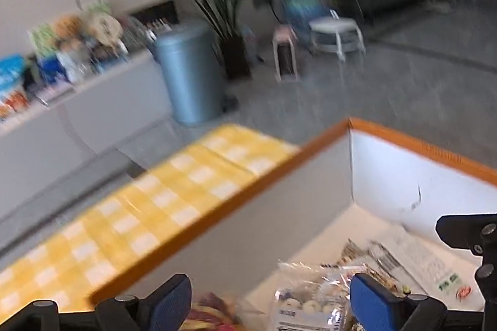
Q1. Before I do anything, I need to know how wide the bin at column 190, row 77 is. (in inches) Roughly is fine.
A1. 9 in.

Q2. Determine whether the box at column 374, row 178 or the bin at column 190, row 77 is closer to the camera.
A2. The box.

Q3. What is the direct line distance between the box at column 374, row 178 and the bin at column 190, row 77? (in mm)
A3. 1204 mm.

